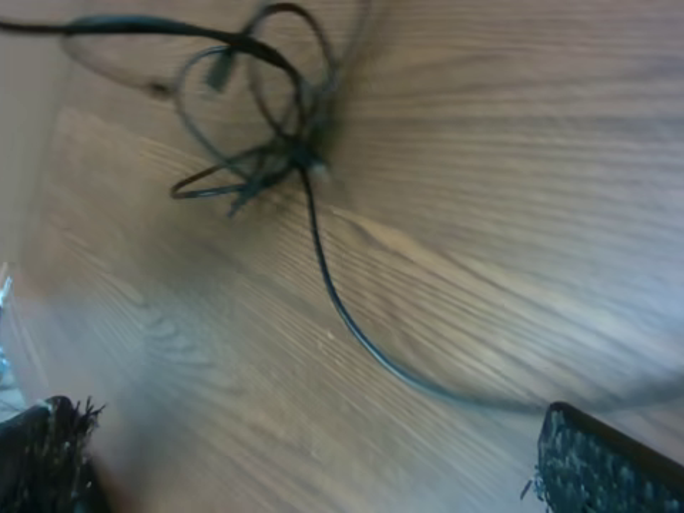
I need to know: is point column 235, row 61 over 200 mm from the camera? yes
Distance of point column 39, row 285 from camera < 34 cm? no
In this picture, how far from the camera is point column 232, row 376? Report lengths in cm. roughly 37.9 cm
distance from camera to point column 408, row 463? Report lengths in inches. roughly 10.8 in
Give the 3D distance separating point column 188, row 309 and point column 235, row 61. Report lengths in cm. roughly 24.6 cm
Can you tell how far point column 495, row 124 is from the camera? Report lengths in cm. roughly 27.5 cm
